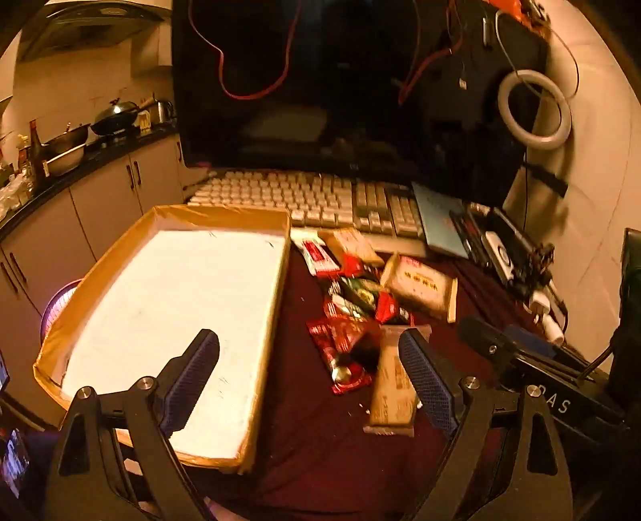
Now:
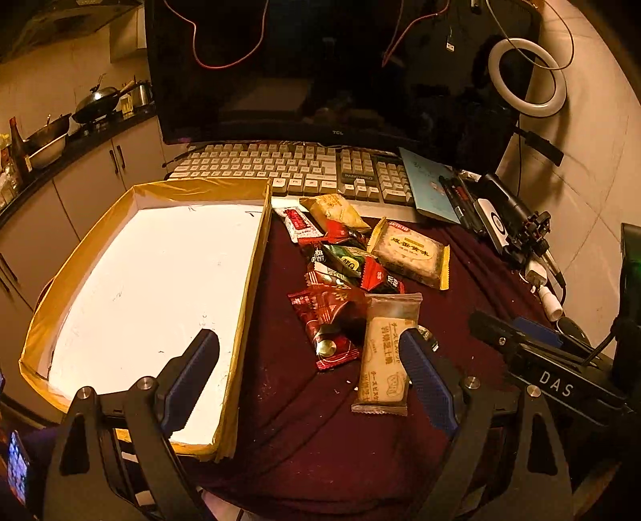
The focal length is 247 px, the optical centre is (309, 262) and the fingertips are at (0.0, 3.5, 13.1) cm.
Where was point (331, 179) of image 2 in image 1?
[347, 212]
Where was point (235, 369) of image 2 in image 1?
[258, 391]
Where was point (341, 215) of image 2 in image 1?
[357, 249]
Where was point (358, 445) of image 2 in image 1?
[368, 463]
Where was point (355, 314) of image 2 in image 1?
[369, 343]
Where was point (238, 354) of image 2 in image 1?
[260, 378]
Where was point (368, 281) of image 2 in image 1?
[382, 313]
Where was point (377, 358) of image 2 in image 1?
[389, 384]
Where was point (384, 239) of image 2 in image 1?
[396, 273]
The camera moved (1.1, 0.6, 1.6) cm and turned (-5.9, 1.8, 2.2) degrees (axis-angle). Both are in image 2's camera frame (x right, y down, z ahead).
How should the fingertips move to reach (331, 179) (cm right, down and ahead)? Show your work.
In image 1: (347, 212)
Lens distortion: small
Without the rotation = (347, 212) rotated by (5.9, -1.8, -2.2) degrees = (338, 184)
Disparity in x = 338 − 331 = 7 px, too small to triangulate
Depth by eye ≈ 34.8 cm
Right of the camera ≈ 3.3 cm
Down from the camera ≈ -12.2 cm
From the fingertips = (right, down, depth) − fingertips = (3.3, -12.2, 34.8) − (0.0, 3.5, 13.1) = (3.3, -15.7, 21.7) cm
Between the fingers? no
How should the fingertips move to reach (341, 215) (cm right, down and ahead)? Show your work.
In image 1: (357, 249)
Lens distortion: small
Without the rotation = (357, 249) rotated by (5.9, -1.8, -2.2) degrees = (348, 222)
Disparity in x = 348 − 341 = 7 px, too small to triangulate
Depth by eye ≈ 28.2 cm
Right of the camera ≈ 3.8 cm
Down from the camera ≈ -5.5 cm
From the fingertips = (right, down, depth) − fingertips = (3.8, -5.5, 28.2) − (0.0, 3.5, 13.1) = (3.8, -9.0, 15.1) cm
Between the fingers? no
